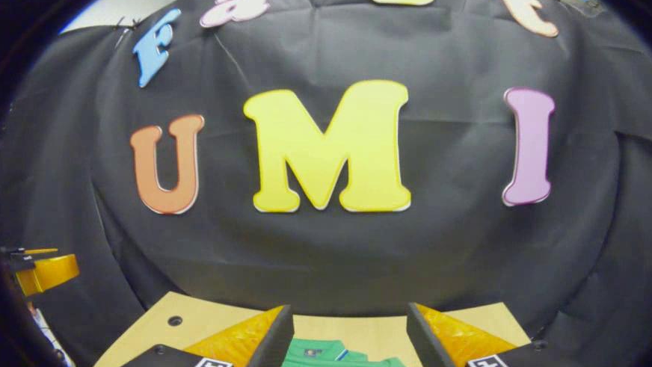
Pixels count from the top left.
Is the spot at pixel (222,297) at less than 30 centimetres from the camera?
No.
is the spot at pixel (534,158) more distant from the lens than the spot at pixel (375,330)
No.
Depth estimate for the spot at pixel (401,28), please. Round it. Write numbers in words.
Forty-five centimetres.
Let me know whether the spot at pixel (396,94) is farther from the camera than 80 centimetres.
No.
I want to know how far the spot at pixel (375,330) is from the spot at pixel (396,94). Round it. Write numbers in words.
Sixty-five centimetres.
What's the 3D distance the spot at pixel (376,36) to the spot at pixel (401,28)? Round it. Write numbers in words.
Seven centimetres.
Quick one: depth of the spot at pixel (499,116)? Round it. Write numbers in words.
Forty-two centimetres.
